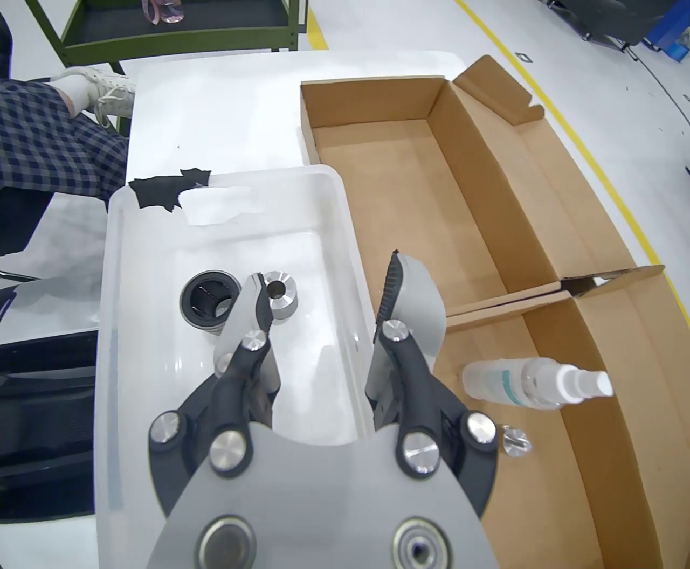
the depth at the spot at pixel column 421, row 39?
163.7 cm
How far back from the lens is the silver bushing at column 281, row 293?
25.0 cm
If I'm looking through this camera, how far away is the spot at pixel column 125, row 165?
47.4 cm
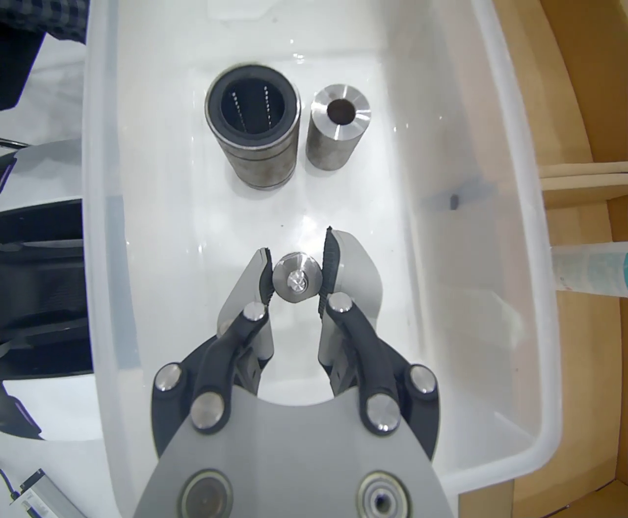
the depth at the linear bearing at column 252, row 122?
15.6 cm
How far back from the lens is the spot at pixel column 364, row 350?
7.2 cm
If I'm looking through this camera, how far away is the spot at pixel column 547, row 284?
9.6 cm
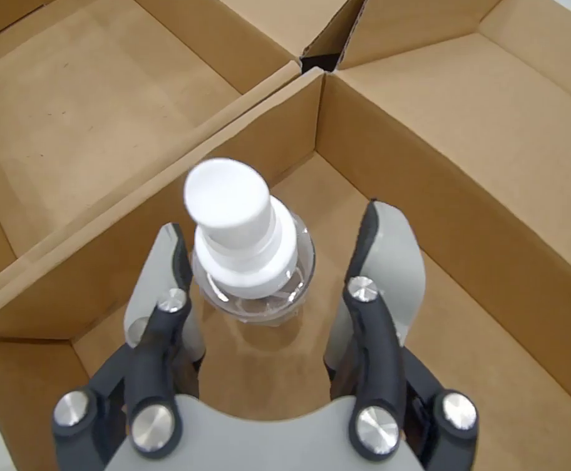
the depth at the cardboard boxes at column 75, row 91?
24.4 cm
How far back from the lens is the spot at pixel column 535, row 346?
16.4 cm
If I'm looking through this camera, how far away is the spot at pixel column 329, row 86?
16.3 cm
